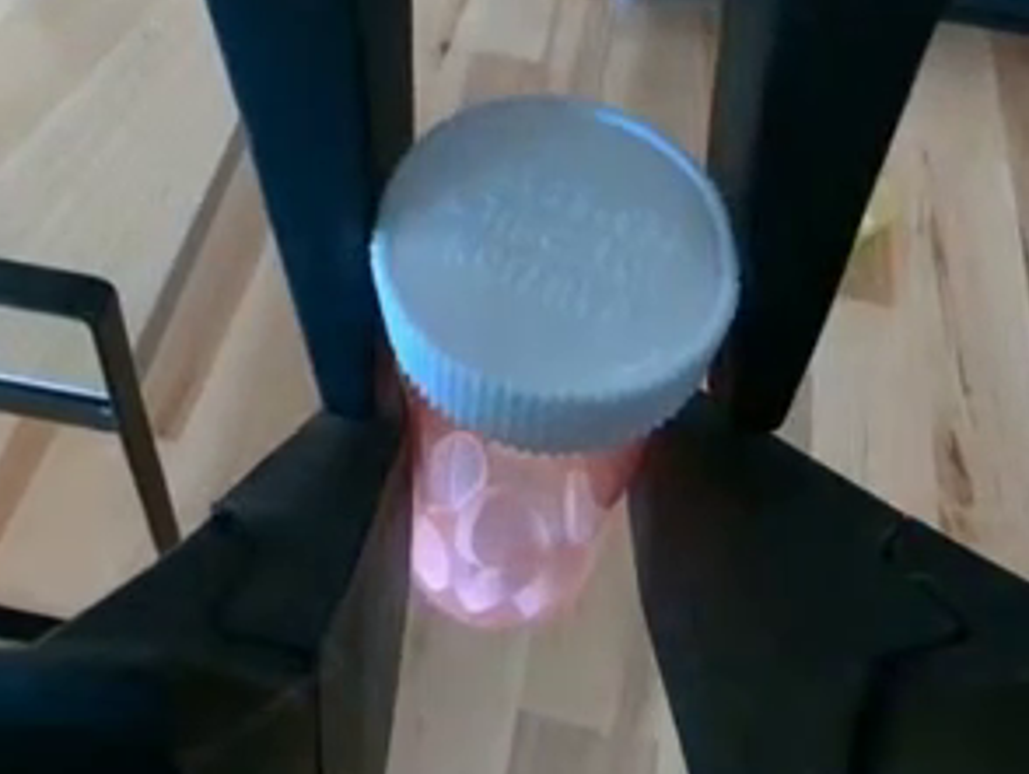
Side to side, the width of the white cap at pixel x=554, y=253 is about 2.5 cm.
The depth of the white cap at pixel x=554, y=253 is 7.9 cm.
